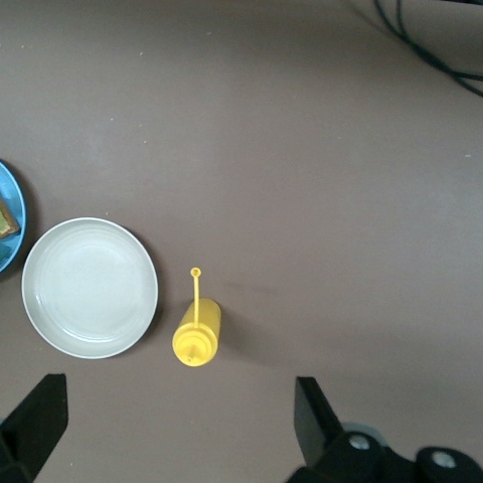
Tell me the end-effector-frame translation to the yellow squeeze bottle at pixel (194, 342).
0.3cm to the left / 7.3cm down / 23.8cm forward

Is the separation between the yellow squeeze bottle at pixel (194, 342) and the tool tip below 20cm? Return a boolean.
False

